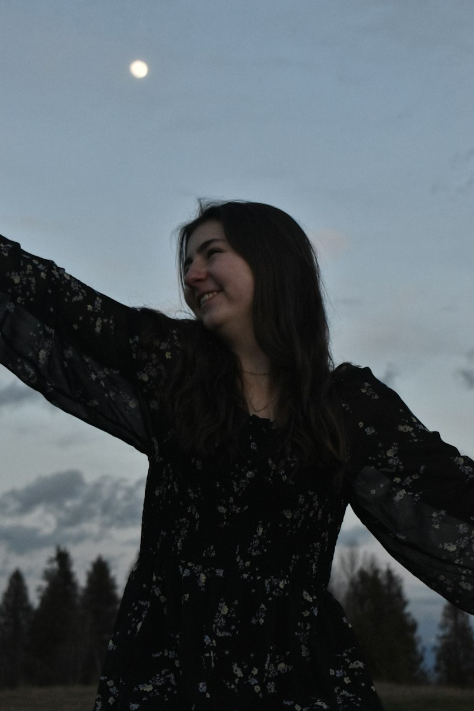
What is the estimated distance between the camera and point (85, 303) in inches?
121

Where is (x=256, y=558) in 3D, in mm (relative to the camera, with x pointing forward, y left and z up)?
(2845, -62, -638)

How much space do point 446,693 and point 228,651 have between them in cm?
1045

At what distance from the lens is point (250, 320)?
3051mm

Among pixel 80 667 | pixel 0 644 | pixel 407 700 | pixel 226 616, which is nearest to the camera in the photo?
pixel 226 616

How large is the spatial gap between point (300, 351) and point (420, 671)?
65.0ft

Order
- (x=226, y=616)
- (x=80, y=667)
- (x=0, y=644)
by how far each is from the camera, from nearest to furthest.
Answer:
(x=226, y=616)
(x=80, y=667)
(x=0, y=644)

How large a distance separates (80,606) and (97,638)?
11.8ft

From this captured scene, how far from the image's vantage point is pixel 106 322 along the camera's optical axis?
309cm

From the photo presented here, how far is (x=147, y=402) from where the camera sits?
9.98 ft

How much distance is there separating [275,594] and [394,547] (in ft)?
1.68

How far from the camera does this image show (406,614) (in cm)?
3357

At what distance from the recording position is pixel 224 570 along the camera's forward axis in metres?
2.81

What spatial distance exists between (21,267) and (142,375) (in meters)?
0.55

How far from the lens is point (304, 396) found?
2.98 meters

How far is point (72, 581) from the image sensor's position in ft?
126

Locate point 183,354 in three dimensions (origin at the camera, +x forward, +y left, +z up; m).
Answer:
(3.05, 0.18, 0.00)

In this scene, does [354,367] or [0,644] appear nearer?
[354,367]

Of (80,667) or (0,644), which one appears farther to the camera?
(0,644)

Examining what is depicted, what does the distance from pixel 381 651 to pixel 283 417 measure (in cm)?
2127

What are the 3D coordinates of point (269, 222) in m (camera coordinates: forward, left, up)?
(3.14, -0.11, 0.46)

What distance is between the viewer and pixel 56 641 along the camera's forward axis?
3752cm

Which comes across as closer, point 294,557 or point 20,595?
point 294,557
